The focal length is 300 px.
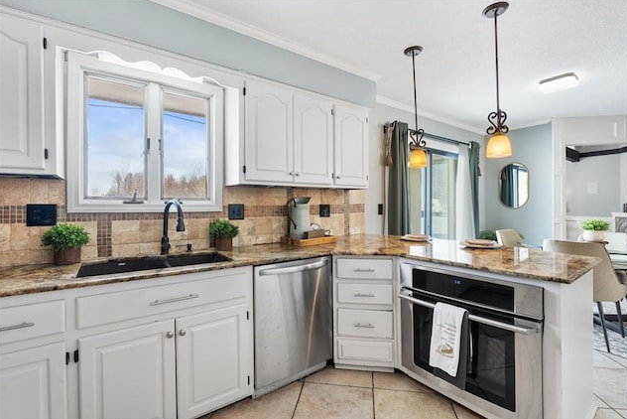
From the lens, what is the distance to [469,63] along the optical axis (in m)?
2.78

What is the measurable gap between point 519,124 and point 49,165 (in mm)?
5934

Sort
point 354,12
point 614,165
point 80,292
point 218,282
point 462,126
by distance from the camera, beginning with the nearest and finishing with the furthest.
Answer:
point 80,292
point 218,282
point 354,12
point 462,126
point 614,165

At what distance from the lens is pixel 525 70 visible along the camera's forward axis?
2945mm

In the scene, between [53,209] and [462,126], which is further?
[462,126]

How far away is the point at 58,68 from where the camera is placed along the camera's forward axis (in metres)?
1.67

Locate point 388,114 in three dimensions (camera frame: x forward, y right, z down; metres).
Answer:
(3.77, 0.94, -1.18)

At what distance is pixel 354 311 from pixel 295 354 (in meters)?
0.52

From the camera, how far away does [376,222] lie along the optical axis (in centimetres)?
361

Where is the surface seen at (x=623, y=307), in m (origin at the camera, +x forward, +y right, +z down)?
(3.69, 3.79, 1.20)

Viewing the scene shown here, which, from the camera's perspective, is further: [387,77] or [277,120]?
[387,77]

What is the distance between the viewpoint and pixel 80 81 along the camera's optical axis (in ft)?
6.02

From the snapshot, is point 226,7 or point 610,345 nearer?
point 226,7

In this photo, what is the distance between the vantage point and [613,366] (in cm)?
230

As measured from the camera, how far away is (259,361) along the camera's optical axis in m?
1.88

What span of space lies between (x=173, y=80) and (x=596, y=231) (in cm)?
420

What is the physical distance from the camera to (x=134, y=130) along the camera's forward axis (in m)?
2.04

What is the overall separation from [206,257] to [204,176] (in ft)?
2.10

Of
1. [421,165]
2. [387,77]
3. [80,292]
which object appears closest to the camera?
[80,292]

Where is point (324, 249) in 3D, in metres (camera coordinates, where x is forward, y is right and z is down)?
(2.28, 0.09, 0.30)

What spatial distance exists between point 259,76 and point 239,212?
1077 mm

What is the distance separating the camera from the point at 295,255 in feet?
6.67

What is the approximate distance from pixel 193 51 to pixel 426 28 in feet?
5.50
